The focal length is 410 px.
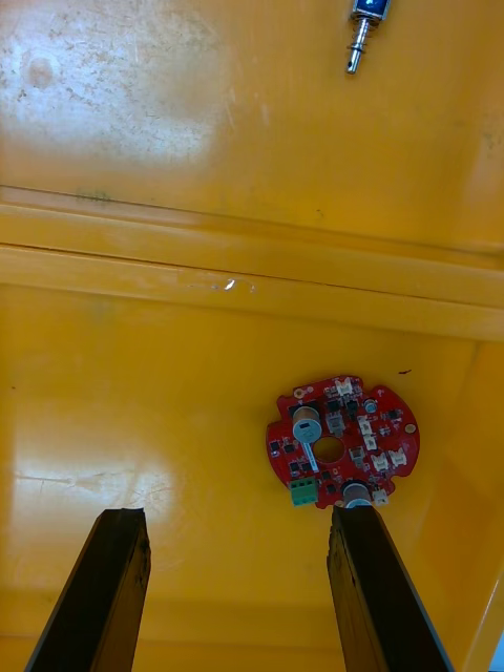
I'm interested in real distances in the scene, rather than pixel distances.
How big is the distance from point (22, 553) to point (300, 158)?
12.00 inches

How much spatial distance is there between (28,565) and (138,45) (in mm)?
322

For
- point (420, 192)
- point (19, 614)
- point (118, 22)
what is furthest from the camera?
point (19, 614)

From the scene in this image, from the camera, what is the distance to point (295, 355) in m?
0.243

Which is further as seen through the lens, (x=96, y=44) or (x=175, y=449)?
(x=175, y=449)

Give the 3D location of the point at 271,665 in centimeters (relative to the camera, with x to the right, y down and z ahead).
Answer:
(2.1, 24.8, 29.8)

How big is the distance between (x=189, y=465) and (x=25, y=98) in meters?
0.221

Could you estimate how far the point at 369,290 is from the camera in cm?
16.8

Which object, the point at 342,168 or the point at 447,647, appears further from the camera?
the point at 447,647

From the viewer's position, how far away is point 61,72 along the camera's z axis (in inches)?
7.78

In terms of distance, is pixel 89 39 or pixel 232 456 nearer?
pixel 89 39

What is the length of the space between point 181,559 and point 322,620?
119 millimetres

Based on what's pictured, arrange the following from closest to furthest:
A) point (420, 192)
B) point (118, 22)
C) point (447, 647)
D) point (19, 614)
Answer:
point (118, 22)
point (420, 192)
point (447, 647)
point (19, 614)

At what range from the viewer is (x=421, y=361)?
24.9cm

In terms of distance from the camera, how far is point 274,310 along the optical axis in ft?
0.554

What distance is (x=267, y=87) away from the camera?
20.4 centimetres

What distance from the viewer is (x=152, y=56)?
0.648ft

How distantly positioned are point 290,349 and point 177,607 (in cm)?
20.9

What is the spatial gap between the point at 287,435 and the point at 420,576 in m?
0.147

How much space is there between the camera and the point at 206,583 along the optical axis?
287 mm

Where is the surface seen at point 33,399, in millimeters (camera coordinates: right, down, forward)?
(-124, 44, 243)

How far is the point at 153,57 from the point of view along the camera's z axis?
198mm

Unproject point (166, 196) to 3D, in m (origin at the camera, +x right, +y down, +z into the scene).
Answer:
(-0.040, -0.068, 0.216)
